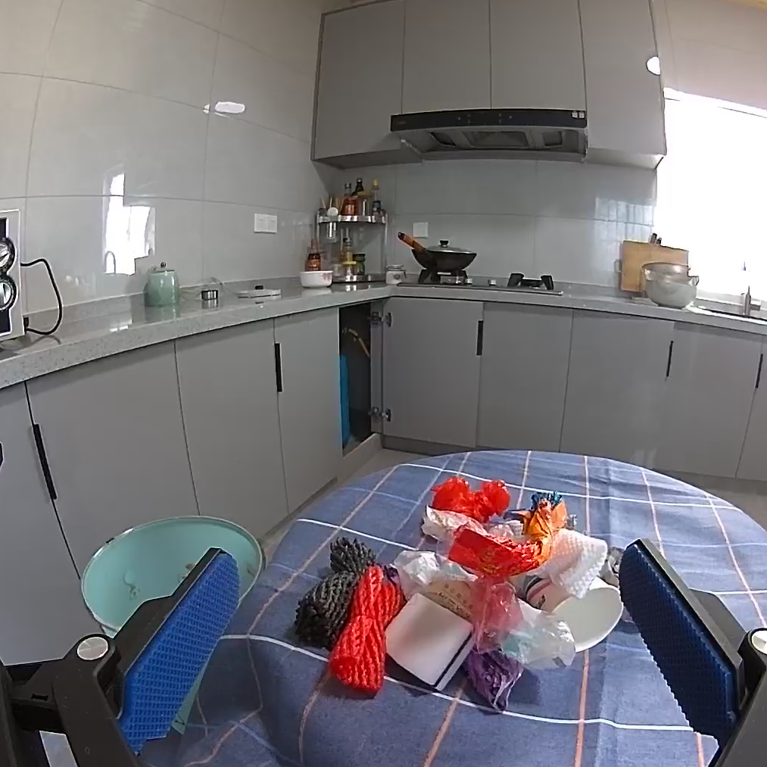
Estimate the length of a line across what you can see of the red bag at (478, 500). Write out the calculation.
True size ≈ 9.0 cm
Endpoints: (433, 496), (509, 504)
Size in pixels = √((509 − 433)² + (504 − 496)²) = 76 px
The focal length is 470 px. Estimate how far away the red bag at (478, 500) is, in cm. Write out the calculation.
Depth = focal length × true size ÷ size in pixels = 470 × 9.0 ÷ 76 = 55.7 cm
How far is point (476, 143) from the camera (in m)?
2.178
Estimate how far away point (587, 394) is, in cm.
194.5
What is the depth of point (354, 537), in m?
0.500
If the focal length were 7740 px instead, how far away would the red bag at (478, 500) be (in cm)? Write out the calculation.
Depth = focal length × true size ÷ size in pixels = 7740 × 9.0 ÷ 76 = 916.6 cm
